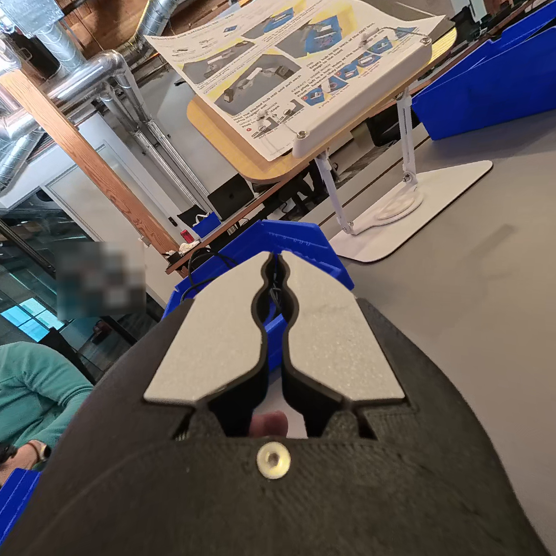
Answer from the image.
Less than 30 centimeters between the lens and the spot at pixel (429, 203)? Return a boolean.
false
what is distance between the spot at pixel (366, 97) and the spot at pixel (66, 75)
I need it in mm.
roughly 3301 millimeters
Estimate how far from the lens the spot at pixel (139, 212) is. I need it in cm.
roughly 255.9 centimeters
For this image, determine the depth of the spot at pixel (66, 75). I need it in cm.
roughly 237.0 centimeters
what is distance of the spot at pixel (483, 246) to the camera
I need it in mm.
roughly 253 millimeters
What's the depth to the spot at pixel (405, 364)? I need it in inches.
roughly 2.8 inches
